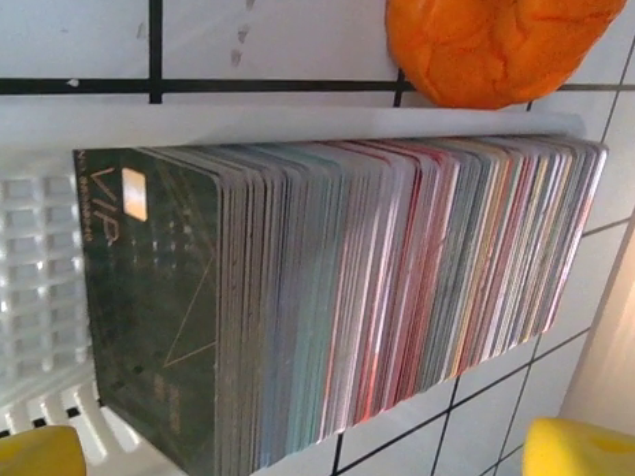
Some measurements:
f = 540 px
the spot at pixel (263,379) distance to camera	5.1in.
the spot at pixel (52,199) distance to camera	5.4in.
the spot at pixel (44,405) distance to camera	6.1in.
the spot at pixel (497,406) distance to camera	15.7in.
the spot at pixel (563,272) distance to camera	9.1in.
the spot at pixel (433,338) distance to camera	7.0in.
